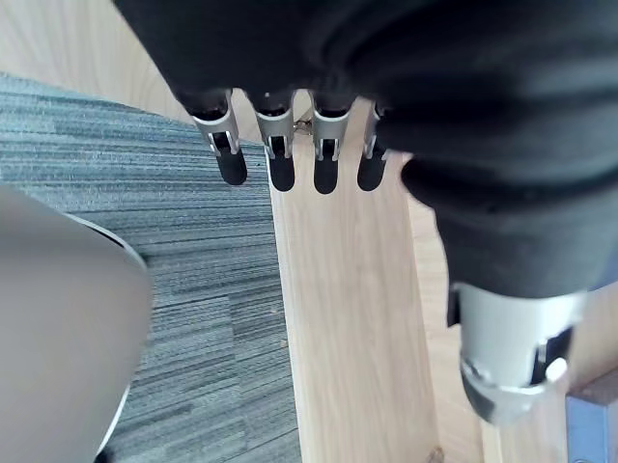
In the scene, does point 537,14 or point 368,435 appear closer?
point 537,14

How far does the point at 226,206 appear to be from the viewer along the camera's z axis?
618 millimetres

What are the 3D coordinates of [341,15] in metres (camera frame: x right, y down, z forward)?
(0.004, -0.033, 0.044)

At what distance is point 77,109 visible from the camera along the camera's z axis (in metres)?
0.51

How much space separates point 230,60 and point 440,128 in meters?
0.04

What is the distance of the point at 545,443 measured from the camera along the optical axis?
0.30 m

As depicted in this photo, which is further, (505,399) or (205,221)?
(205,221)

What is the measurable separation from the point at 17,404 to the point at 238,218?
511 mm

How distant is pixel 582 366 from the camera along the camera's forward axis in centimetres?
34.9

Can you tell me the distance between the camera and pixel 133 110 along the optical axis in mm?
548

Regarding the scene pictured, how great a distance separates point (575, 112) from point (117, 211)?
2.043 ft

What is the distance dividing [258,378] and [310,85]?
2.164 ft

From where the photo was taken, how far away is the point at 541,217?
0.139 ft

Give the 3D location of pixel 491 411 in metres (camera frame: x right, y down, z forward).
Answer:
(0.042, 0.041, 0.071)

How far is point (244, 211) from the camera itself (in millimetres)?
636

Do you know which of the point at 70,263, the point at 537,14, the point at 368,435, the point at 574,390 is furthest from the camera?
the point at 368,435

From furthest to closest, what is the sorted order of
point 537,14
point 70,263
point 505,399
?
point 70,263 > point 505,399 > point 537,14

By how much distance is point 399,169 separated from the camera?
30.73 inches

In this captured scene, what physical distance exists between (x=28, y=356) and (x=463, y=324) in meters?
0.19

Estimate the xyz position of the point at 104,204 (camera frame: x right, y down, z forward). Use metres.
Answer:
(-0.371, -0.059, 0.516)

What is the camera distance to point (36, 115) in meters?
0.48

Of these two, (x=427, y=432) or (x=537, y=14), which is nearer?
(x=537, y=14)

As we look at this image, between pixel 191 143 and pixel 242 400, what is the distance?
53.3 cm
